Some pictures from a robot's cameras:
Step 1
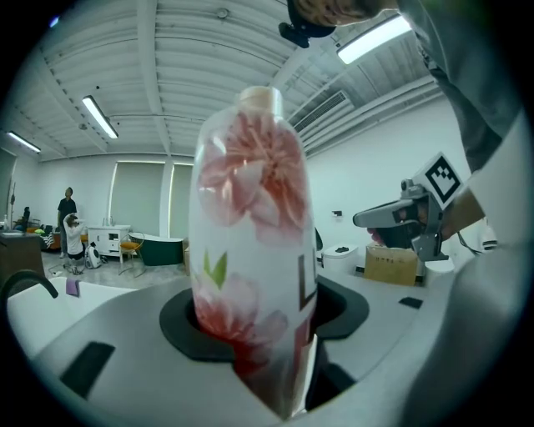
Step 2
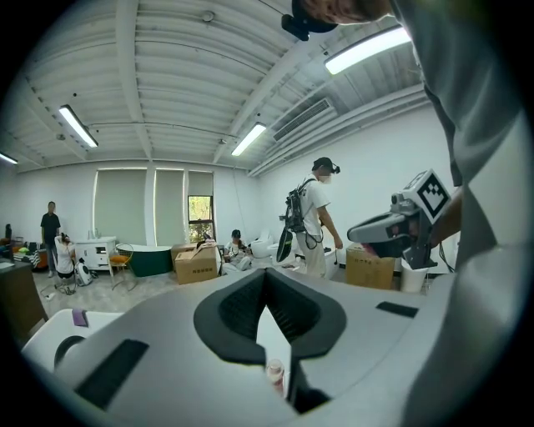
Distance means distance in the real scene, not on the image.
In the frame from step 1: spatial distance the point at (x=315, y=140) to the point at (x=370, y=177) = 1.25 m
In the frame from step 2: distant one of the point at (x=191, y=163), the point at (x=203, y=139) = The point at (x=191, y=163)
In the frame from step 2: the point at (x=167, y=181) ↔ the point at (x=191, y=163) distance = 0.81 m
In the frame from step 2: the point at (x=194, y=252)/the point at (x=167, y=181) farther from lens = The point at (x=167, y=181)
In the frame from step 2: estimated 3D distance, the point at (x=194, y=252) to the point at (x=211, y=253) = 0.33 m
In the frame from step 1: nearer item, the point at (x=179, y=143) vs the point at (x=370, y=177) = The point at (x=370, y=177)
